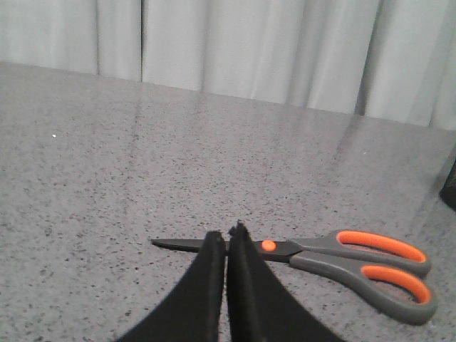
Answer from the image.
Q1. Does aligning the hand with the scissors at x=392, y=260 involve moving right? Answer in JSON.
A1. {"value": true}

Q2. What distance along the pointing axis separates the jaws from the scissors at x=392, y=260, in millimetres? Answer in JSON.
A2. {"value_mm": 115}

